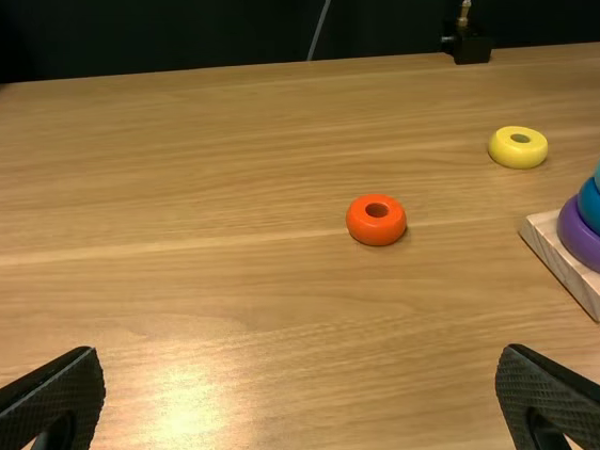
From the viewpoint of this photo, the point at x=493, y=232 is 31 centimetres away.
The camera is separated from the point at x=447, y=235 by 31 centimetres.
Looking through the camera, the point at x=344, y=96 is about 49 centimetres away.
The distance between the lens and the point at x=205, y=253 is 30 centimetres.
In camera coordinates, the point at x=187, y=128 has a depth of 44 centimetres.
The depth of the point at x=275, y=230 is 32 centimetres.
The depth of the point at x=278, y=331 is 25 centimetres.
